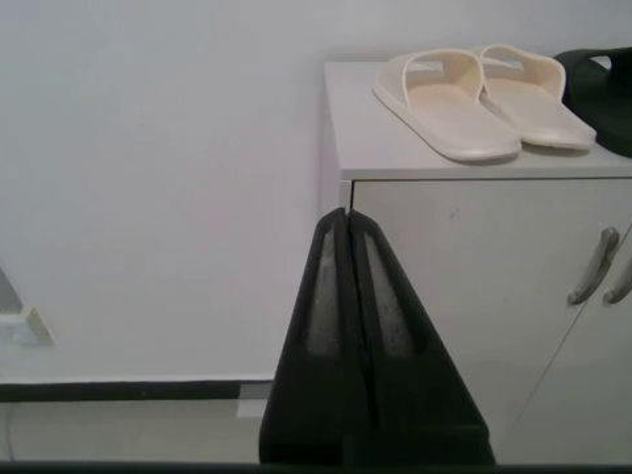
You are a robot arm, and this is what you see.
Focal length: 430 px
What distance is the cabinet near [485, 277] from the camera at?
41.5 centimetres
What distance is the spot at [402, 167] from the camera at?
33.3 centimetres
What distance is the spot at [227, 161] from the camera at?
63.6 centimetres
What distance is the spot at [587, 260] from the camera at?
41.3 centimetres
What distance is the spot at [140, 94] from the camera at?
57.3 centimetres
